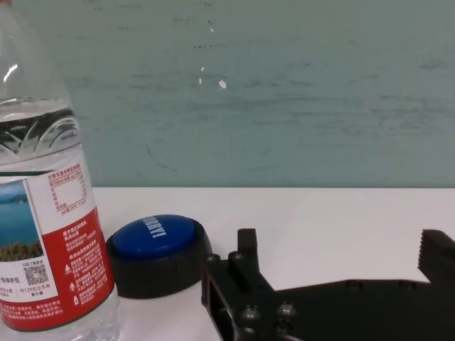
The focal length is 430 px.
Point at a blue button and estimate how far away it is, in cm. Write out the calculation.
Pixel: (155, 237)
Edges: (113, 245), (194, 229)
Span in pixels = √((194 - 113)² + (245 - 229)²) = 83 px
Real span ≈ 6.2 cm
Distance = focal length × real span / span in pixels = 430 × 6.2 / 83 = 32.1 cm
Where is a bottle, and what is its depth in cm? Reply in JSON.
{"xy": [59, 293], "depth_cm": 22.6}
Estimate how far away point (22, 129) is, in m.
0.20
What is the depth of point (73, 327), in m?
0.23
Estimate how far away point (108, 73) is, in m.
0.52
